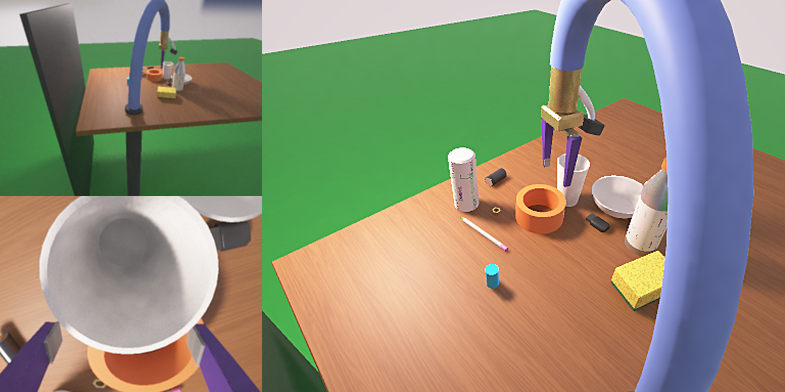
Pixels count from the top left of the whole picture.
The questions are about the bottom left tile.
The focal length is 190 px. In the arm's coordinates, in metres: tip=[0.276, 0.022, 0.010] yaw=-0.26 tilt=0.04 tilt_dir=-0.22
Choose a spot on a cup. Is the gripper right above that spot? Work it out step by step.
Cup: at (128, 267)
Going straight down, the gripper lands at: (123, 307)
Gap right in the image ≈ 0.005 m
Gap up in the image ≈ 0.019 m
Image right, in the arm's axes = (cos(yaw), sin(yaw)) = (cos(-0.26), sin(-0.26)) = (0.966, -0.257)
Image up, in the arm's axes = (-sin(yaw), cos(yaw)) = (0.257, 0.966)
Move = gap right * image right + gap up * image up = 0.005 * (0.966, -0.257) + 0.019 * (0.257, 0.966) = (0.010, 0.017) m
Target = tip + move = (0.276, 0.022) + (0.010, 0.017) = (0.286, 0.039) m
Length of the move = sqrt(0.010^2 + 0.017^2) = 0.01972 m
Lined up (within 0.02 m)? 0.01972 < 0.02, so yes
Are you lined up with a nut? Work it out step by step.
Nut: at (98, 383)
Going straight down, the gripper lands at: (123, 307)
Gap right in the image ≈ -0.030 m
Gap up in the image ≈ -0.130 m
Image right, in the arm's axes = (cos(yaw), sin(yaw)) = (cos(-0.26), sin(-0.26)) = (0.966, -0.257)
Image up, in the arm's axes = (-sin(yaw), cos(yaw)) = (0.257, 0.966)
Move = gap right * image right + gap up * image up = -0.030 * (0.966, -0.257) + (-0.130) * (0.257, 0.966) = (-0.062, -0.118) m
Target = tip + move = (0.276, 0.022) + (-0.062, -0.118) = (0.214, -0.096) m
Length of the move = sqrt((-0.062)^2 + (-0.118)^2) = 0.133 m
Lined up (within 0.02 m)? 0.133 >= 0.02, so no
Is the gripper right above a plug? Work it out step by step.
Plug: at (230, 235)
Going straight down, the gripper lands at: (123, 307)
Gap right in the image ≈ 0.097 m
Gap up in the image ≈ 0.053 m
Image right, in the arm's axes = (cos(yaw), sin(yaw)) = (cos(-0.26), sin(-0.26)) = (0.966, -0.257)
Image up, in the arm's axes = (-sin(yaw), cos(yaw)) = (0.257, 0.966)
Move = gap right * image right + gap up * image up = 0.097 * (0.966, -0.257) + 0.053 * (0.257, 0.966) = (0.107, 0.026) m
Target = tip + move = (0.276, 0.022) + (0.107, 0.026) = (0.383, 0.048) m
Length of the move = sqrt(0.107^2 + 0.026^2) = 0.110 m
Lined up (within 0.02 m)? 0.110 >= 0.02, so no
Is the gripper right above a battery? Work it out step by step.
Battery: at (6, 347)
Going straight down, the gripper lands at: (123, 307)
Gap right in the image ≈ -0.126 m
Gap up in the image ≈ -0.063 m
Image right, in the arm's axes = (cos(yaw), sin(yaw)) = (cos(-0.26), sin(-0.26)) = (0.966, -0.257)
Image up, in the arm's axes = (-sin(yaw), cos(yaw)) = (0.257, 0.966)
Move = gap right * image right + gap up * image up = -0.126 * (0.966, -0.257) + (-0.063) * (0.257, 0.966) = (-0.138, -0.028) m
Target = tip + move = (0.276, 0.022) + (-0.138, -0.028) = (0.138, -0.006) m
Length of the move = sqrt((-0.138)^2 + (-0.028)^2) = 0.141 m
Lined up (within 0.02 m)? 0.141 >= 0.02, so no
